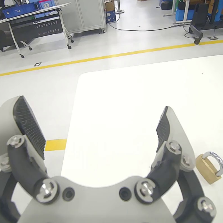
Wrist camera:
### is the camera less than 0.1 metres away from the brass padlock located at column 207, row 168
[1] No
[2] Yes
[1]

### Based on this photo, what's the distance between the brass padlock located at column 207, row 168 and the spot at column 29, row 30?
[1] 3.19 metres
[2] 5.17 metres
[3] 8.36 metres
[4] 13.53 metres
[1]

### I need to know which is nearer the camera, the spot at column 204, row 147 or the spot at column 29, row 30.
[1] the spot at column 204, row 147
[2] the spot at column 29, row 30
[1]

### distance from camera to the spot at column 116, row 97?
[1] 0.15 metres
[2] 0.09 metres
[3] 0.24 metres
[4] 0.40 metres
[4]

### What distance separates the spot at column 204, row 147 from the spot at column 82, row 171?
[1] 0.11 metres
[2] 0.17 metres
[3] 0.26 metres
[3]

### Of the spot at column 118, row 44 and the spot at column 82, row 171, which sits deeper in the scene?
[1] the spot at column 118, row 44
[2] the spot at column 82, row 171
[1]

### What is the distance between the camera and the spot at column 19, row 2?
[1] 2.63 metres
[2] 4.42 metres
[1]

### what is distance of the spot at column 113, row 159 to the camera
[1] 0.29 metres
[2] 0.51 metres
[1]

